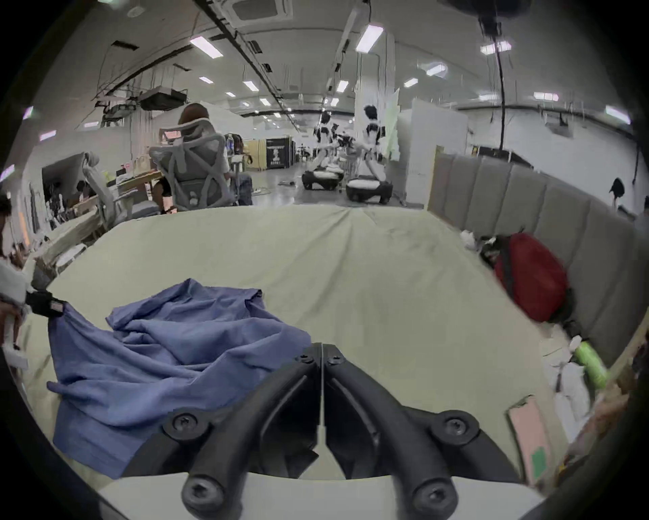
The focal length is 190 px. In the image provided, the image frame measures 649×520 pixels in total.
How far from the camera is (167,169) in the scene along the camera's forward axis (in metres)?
0.859

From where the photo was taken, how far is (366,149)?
7.815 feet

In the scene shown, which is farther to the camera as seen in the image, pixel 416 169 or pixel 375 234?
pixel 416 169

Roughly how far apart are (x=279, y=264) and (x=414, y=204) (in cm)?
292.4

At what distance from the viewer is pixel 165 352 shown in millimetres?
189

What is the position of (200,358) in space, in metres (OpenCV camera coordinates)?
(-0.162, 0.128, 0.197)

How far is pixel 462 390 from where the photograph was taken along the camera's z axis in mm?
185

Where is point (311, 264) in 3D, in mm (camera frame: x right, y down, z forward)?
(-31, 11, 453)

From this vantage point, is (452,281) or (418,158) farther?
(418,158)

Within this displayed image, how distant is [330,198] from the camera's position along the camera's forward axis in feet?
9.854

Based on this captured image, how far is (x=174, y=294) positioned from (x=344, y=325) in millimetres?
335

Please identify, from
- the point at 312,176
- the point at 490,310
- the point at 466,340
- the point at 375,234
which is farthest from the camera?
the point at 312,176

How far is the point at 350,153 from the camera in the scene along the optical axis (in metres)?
3.138

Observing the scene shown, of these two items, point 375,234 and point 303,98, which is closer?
point 375,234

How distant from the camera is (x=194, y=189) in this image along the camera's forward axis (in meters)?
1.028

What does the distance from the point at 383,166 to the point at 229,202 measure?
94.63 inches

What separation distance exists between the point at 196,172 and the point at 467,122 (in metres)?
3.553

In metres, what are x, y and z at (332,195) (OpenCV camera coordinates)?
(0.143, -1.117, 3.179)

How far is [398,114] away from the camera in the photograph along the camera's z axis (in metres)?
2.627

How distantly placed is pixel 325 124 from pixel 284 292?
3.650 metres

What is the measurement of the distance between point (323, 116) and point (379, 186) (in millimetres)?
1838

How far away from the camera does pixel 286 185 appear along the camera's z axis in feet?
12.923

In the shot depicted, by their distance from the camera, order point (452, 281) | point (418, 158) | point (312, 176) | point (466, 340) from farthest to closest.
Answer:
point (312, 176) > point (418, 158) > point (452, 281) > point (466, 340)
